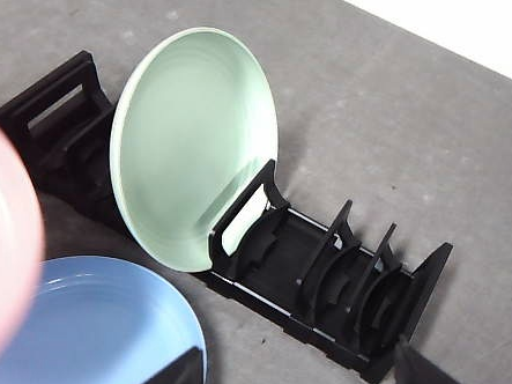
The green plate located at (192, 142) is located 35.9 cm from the end effector's fingertips.
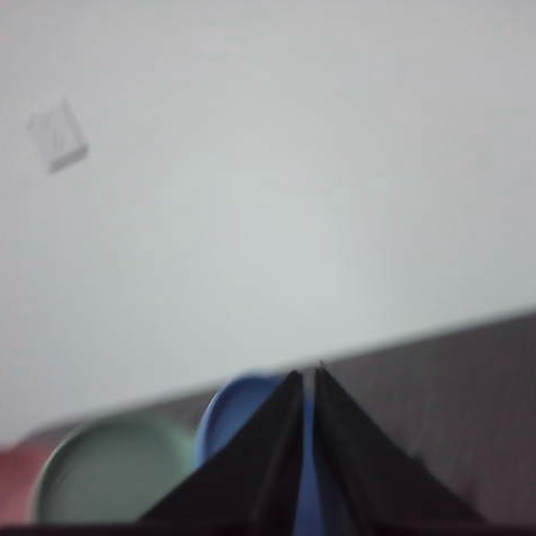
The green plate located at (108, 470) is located 38.8 cm from the end effector's fingertips.
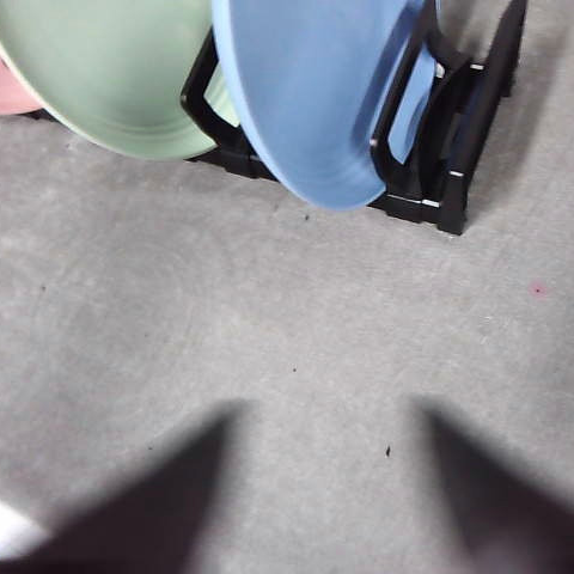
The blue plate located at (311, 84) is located 21.4 cm from the end effector's fingertips.
